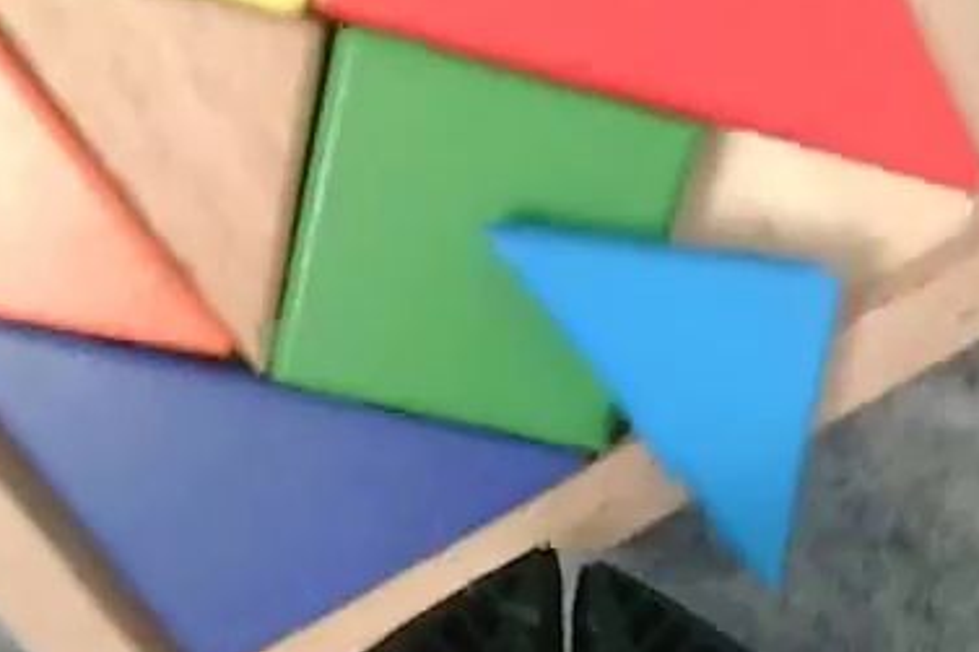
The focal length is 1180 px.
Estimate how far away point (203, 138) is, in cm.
11.6
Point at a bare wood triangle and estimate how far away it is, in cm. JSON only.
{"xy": [167, 105], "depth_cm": 11.5}
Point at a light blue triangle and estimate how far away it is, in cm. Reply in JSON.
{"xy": [699, 364], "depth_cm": 12.1}
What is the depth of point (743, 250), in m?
0.13
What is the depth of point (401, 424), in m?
0.13
